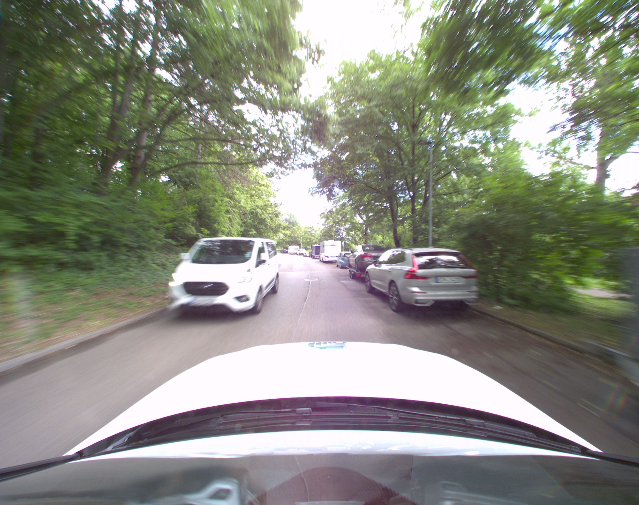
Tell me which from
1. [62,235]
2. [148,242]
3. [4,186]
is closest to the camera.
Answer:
[4,186]

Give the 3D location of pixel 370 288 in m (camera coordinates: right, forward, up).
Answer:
(1.71, 8.76, -1.35)

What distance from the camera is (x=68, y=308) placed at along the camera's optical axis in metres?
4.97

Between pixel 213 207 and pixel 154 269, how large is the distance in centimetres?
723

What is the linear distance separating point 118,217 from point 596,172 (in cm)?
2609

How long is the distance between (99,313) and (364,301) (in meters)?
6.44

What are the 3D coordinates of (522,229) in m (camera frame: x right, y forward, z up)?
(4.81, 5.79, 0.52)

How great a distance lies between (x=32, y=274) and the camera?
5397mm

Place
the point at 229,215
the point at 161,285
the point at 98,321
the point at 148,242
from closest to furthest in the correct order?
1. the point at 98,321
2. the point at 161,285
3. the point at 148,242
4. the point at 229,215

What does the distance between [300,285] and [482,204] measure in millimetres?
7403

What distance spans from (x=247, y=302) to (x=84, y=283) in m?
4.26

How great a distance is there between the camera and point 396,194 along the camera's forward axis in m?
13.2

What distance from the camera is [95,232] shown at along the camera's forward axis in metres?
7.19

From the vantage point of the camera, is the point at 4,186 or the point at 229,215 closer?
the point at 4,186

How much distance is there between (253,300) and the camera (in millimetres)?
6010

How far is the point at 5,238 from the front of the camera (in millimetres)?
5005

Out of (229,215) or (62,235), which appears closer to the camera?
(62,235)

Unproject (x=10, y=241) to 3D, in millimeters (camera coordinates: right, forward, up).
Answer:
(-6655, 5074, 204)

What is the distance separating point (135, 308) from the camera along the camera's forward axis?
5930 mm

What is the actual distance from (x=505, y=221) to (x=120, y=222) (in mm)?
10684

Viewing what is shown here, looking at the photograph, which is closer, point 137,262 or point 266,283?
point 266,283

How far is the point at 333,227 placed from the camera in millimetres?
36743

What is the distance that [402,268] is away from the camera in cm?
588
